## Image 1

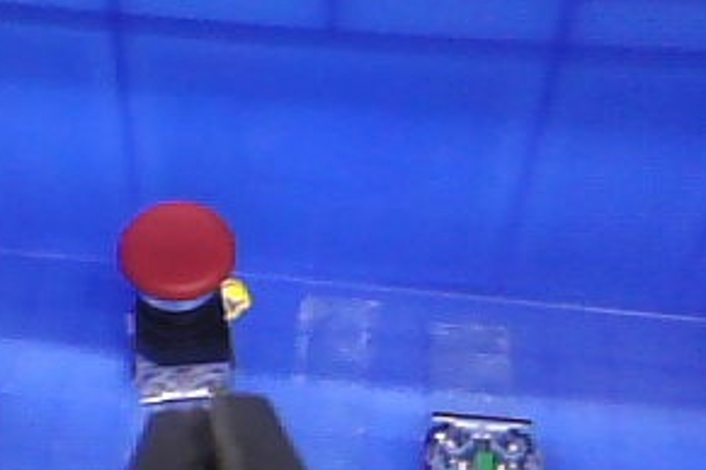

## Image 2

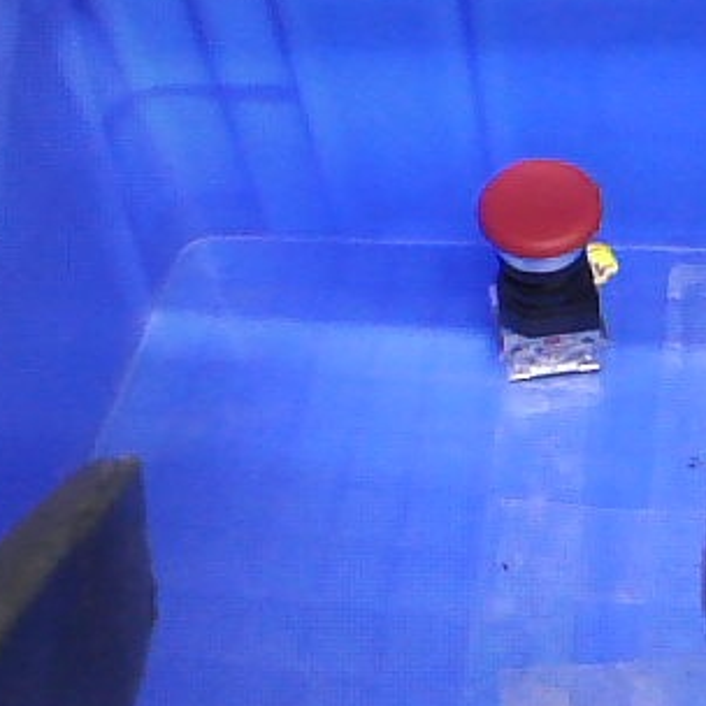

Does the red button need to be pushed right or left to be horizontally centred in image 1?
Right
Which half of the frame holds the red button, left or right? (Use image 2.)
Right
